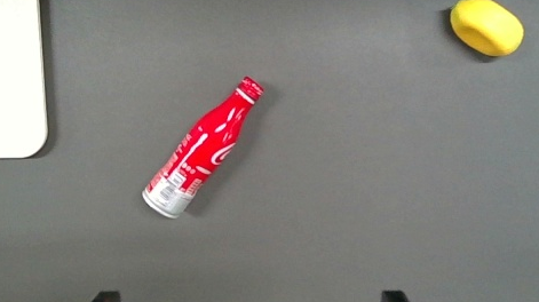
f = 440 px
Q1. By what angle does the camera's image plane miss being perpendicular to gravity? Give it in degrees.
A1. 5 deg.

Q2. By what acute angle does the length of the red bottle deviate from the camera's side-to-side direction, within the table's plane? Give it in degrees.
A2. 51 deg.

